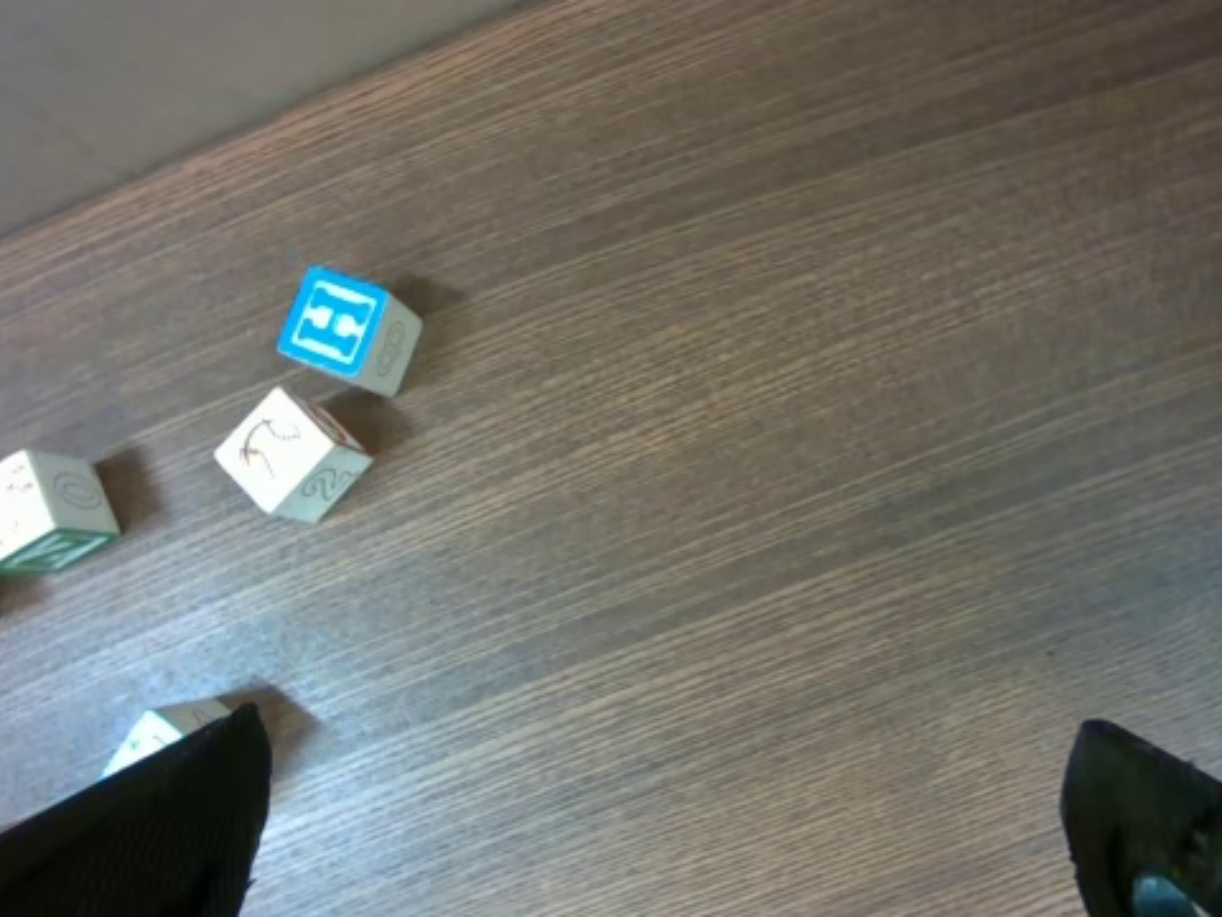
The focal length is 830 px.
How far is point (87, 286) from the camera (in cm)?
31.2
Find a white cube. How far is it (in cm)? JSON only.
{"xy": [294, 457], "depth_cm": 25.9}
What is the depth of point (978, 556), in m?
0.26
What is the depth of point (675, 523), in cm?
27.5
